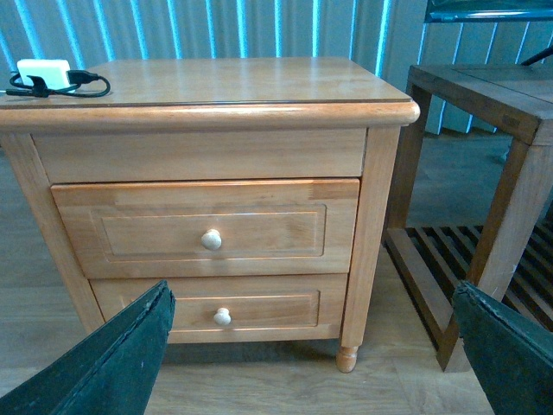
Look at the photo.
(1) Between pixel (194, 335) and pixel (256, 363), what's closest to the camera?
Solution: Weighing pixel (194, 335) against pixel (256, 363) for camera distance, the nearer is pixel (194, 335).
(2) Between the charger at (43, 73) and pixel (128, 381), what's closest to the camera?
Solution: Weighing the charger at (43, 73) against pixel (128, 381) for camera distance, the nearer is pixel (128, 381).
(3) Between the drawer at (155, 228) and pixel (3, 119), what's closest to the camera?
Solution: Weighing the drawer at (155, 228) against pixel (3, 119) for camera distance, the nearer is pixel (3, 119).
(4) Between pixel (365, 253) and pixel (170, 17), what's closest to the camera?
Solution: Weighing pixel (365, 253) against pixel (170, 17) for camera distance, the nearer is pixel (365, 253).
